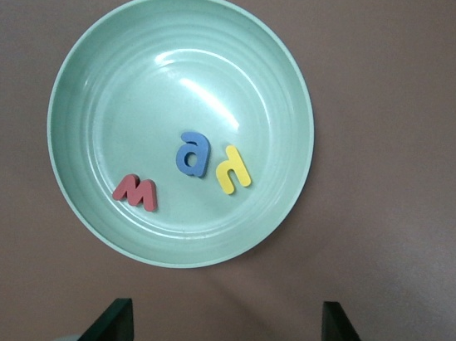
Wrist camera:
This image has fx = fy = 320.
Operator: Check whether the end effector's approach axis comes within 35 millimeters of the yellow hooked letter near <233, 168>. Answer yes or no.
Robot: No.
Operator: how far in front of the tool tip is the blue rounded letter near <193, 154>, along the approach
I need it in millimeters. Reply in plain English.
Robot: Around 98 millimeters forward.
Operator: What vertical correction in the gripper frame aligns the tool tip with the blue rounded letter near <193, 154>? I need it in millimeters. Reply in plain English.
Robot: Shift 86 millimeters up.
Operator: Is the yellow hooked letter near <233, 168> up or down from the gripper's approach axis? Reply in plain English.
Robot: It's up in the gripper's frame.
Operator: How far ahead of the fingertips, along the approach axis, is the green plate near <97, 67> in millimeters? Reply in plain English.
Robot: Estimated 98 millimeters.
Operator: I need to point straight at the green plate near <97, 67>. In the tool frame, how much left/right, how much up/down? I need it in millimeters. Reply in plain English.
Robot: It's 107 millimeters left and 154 millimeters up.
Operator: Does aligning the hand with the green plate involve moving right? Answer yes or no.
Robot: No.
